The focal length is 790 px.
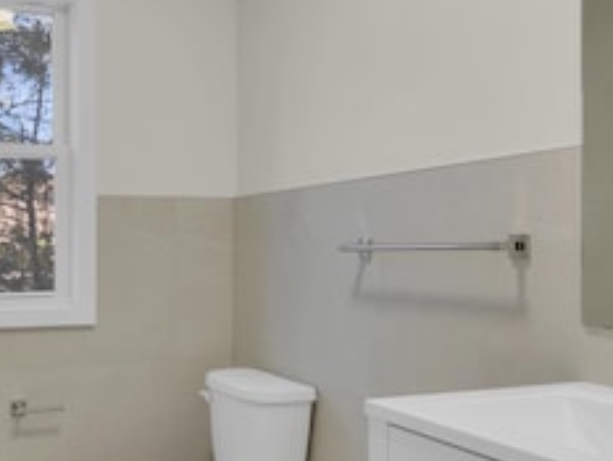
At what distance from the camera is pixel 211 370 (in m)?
2.93

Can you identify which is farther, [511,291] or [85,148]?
[85,148]

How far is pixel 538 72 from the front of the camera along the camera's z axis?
1.78 m

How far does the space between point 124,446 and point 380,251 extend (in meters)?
1.21

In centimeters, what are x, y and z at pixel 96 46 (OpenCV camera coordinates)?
(-75, -65, 272)

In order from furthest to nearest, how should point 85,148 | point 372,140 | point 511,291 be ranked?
1. point 85,148
2. point 372,140
3. point 511,291

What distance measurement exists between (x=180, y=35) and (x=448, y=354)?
1584 millimetres

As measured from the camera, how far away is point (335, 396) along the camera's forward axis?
7.83ft

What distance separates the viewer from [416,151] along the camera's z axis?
211 cm

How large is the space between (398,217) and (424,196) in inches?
4.4

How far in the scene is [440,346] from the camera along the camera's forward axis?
6.59 ft

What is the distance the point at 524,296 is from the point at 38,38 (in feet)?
6.28

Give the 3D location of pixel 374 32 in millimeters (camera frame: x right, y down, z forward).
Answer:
(173, -542, 2267)

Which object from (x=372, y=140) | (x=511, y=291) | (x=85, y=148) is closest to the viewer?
(x=511, y=291)

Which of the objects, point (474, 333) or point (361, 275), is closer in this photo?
point (474, 333)

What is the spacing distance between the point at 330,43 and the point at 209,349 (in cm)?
118

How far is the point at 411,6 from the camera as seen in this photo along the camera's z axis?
2.14 metres

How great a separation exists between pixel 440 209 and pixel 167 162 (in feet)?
3.92

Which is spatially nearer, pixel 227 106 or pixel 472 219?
pixel 472 219

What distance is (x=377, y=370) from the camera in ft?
7.28

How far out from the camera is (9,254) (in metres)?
2.70

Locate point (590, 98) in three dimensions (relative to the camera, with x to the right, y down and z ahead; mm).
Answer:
(534, -254, 1672)

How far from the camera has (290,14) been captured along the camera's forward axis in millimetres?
2663
